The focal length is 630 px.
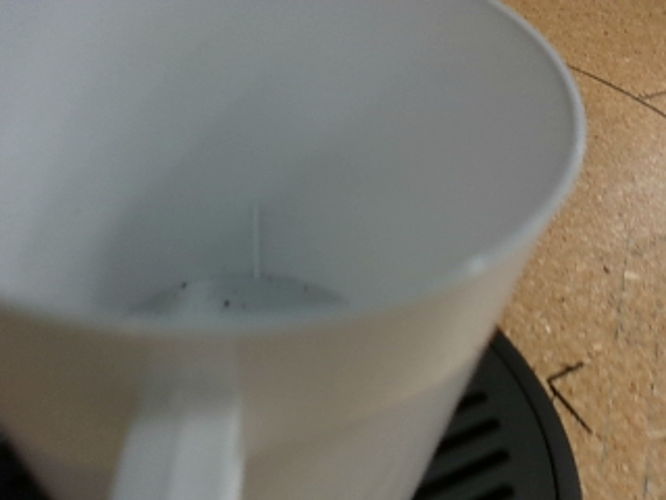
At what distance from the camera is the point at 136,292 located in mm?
126

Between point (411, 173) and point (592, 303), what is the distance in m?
0.122

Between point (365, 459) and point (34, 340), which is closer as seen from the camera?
point (34, 340)

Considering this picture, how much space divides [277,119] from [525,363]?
7.8 cm

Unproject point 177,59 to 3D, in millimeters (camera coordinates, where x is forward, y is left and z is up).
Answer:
(101, 26, 30)

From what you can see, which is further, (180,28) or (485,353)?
(485,353)

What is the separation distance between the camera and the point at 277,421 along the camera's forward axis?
0.054 m

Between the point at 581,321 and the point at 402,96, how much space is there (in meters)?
0.123

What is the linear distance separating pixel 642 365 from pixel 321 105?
5.17 inches

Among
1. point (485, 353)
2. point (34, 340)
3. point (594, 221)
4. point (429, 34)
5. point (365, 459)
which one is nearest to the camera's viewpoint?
point (34, 340)

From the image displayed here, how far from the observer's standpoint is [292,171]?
0.117m

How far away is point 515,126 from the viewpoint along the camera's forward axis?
0.076m

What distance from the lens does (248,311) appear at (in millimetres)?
130

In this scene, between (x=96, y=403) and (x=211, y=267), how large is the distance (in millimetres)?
84

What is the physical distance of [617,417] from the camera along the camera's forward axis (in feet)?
0.560

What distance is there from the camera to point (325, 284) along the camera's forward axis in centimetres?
13.2

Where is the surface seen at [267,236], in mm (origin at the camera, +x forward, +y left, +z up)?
(129, 15, 3)

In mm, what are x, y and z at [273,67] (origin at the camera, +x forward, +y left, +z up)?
(104, 11, 30)

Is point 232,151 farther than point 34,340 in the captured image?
Yes

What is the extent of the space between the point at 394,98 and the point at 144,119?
0.134ft

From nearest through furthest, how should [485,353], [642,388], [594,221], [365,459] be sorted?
[365,459] < [485,353] < [642,388] < [594,221]

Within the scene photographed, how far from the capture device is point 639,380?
0.180m

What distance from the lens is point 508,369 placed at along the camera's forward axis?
14.2 cm
